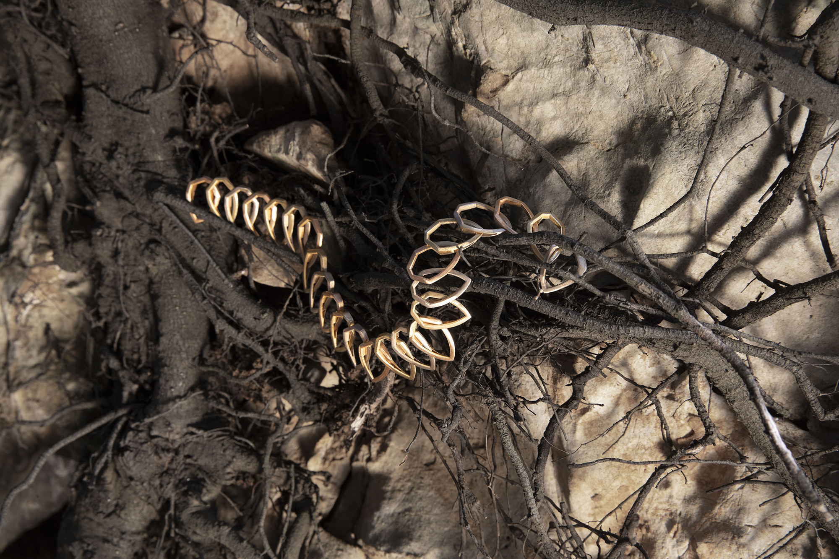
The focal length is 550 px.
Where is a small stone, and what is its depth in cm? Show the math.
Pixel: (297, 147)
Endpoints: (247, 140), (331, 152)
Span in the image = √((331 − 247)² + (152 − 140)²) = 85 px
Real span ≈ 5.2 cm
Depth = focal length × real span / span in the image = 550 × 5.2 / 85 = 33.6 cm
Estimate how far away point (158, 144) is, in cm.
35.2
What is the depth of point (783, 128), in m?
0.251
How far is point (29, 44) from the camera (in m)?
0.356
